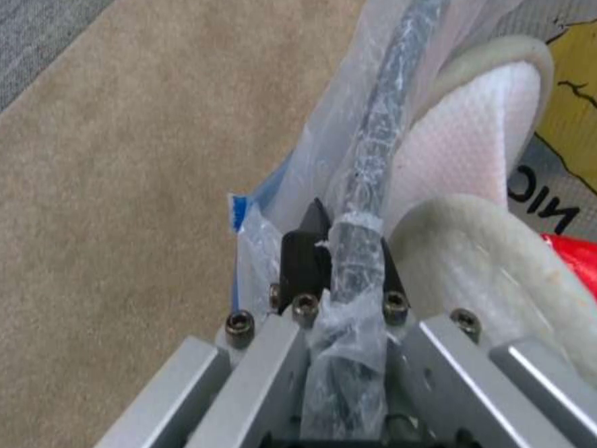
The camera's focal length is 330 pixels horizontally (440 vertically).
pixel (60, 135) or pixel (147, 7) nearer to camera
Answer:
pixel (60, 135)
Who's closer to the camera, pixel (453, 98) or pixel (139, 76)?
Answer:
pixel (453, 98)
camera to pixel (36, 402) distance pls
(in cm) Just the number.
Answer:
33.4
Which sits further from the lens, pixel (201, 230) or pixel (542, 96)?
Answer:
pixel (201, 230)
What's the spatial distance between pixel (453, 98) and pixel (147, 7) (cm)? Just the number.
Answer:
55.7
How much distance lies between pixel (139, 76) and pixel (542, 96), point to point (cm)? Just the number.
Answer:
50.1
